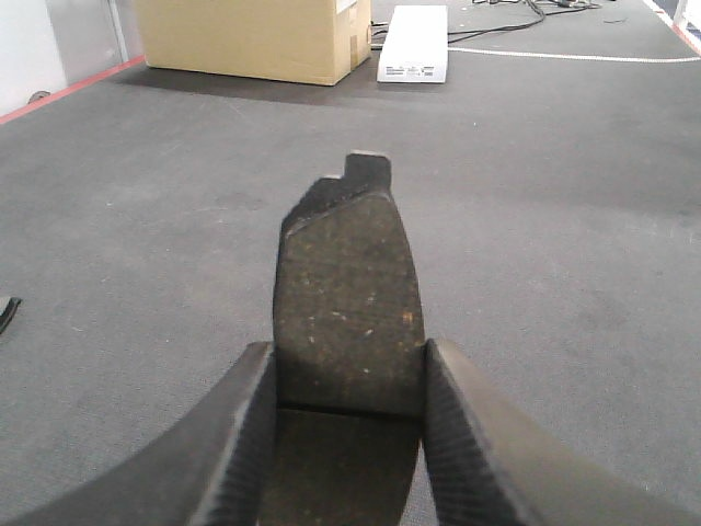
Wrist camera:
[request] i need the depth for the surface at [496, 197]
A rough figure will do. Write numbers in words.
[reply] Seven hundred five millimetres
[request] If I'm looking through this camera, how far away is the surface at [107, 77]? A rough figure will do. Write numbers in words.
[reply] One thousand one hundred eighty-four millimetres
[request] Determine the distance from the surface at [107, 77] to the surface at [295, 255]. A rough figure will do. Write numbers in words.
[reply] One thousand two hundred thirty-five millimetres
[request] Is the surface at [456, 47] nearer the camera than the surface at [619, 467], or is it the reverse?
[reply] The surface at [619, 467]
